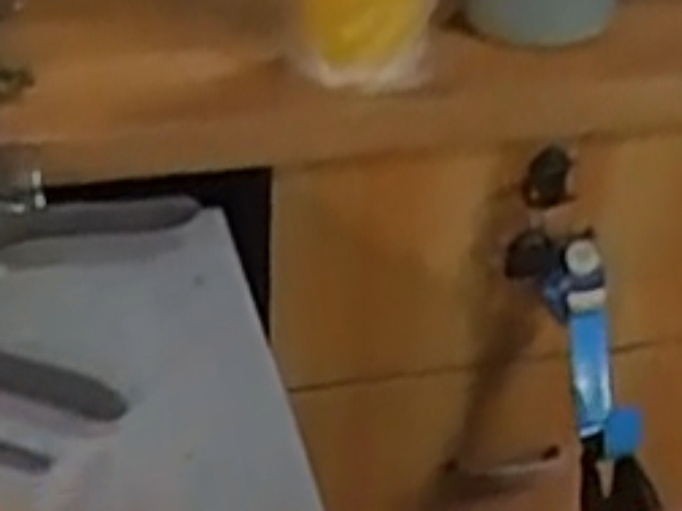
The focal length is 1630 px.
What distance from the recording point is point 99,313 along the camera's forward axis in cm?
67.0

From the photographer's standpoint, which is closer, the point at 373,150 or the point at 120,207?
the point at 120,207

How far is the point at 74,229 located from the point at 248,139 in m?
0.141

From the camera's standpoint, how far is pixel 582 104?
0.858m

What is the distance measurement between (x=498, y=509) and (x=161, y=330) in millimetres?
426

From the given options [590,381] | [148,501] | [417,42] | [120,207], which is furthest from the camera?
[590,381]

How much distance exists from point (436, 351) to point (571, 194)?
12.5 centimetres

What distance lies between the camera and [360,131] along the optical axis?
82.9cm

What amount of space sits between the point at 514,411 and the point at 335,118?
233 mm

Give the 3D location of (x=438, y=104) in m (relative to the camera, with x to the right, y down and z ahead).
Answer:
(0.050, -0.077, 0.837)

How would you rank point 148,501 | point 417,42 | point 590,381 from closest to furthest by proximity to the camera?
point 148,501 → point 417,42 → point 590,381

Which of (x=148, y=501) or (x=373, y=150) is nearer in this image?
(x=148, y=501)

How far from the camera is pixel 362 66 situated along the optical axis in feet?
2.649

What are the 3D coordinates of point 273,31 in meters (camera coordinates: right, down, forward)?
(-0.036, -0.118, 0.868)

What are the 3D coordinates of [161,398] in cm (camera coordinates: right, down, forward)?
(-6.9, 5.5, 62.8)

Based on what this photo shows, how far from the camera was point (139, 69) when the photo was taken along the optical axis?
870 mm

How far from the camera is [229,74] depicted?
848mm

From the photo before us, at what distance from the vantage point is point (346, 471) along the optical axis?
3.156 ft

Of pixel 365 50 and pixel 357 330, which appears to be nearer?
pixel 365 50

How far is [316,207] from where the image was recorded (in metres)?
0.823

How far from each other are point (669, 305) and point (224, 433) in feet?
1.347

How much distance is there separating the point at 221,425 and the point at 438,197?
0.272 meters

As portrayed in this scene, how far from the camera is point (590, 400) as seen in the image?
905mm
